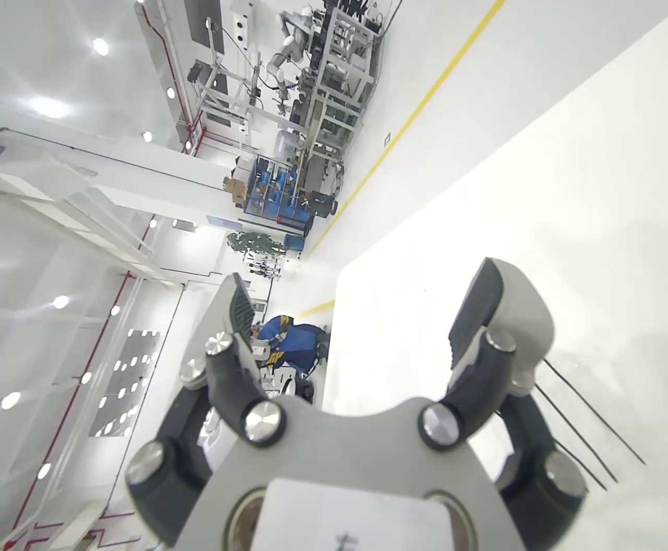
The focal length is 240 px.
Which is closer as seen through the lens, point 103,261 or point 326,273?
point 326,273

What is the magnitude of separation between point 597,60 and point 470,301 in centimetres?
133.1

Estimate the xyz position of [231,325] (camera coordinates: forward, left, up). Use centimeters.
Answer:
(8.9, 4.7, -2.6)

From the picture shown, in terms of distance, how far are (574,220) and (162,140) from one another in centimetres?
747.8

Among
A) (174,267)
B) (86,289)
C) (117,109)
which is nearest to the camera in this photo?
(117,109)

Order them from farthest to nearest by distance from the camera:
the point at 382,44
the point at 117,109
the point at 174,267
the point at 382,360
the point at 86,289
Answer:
the point at 174,267
the point at 86,289
the point at 117,109
the point at 382,44
the point at 382,360

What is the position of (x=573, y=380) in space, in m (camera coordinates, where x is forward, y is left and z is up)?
(0.211, -0.199, -0.111)

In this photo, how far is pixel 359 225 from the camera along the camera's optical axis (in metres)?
2.773

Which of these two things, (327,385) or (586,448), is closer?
(586,448)

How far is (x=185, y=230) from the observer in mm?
6257

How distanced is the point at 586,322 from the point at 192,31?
7.545 m

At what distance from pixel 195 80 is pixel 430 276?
4320 millimetres

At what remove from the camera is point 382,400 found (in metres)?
0.467

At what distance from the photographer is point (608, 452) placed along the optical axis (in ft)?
0.593

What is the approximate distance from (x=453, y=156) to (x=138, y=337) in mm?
8091

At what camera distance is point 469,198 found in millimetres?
371

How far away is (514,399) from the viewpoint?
2.93 inches

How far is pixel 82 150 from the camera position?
392.2cm

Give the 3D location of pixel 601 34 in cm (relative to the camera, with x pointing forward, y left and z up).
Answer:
(83.7, -90.2, 81.6)

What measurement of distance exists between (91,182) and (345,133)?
169.78 inches

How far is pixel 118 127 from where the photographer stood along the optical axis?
4501 mm

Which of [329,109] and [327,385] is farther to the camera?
[329,109]

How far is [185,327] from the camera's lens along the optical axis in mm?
6376
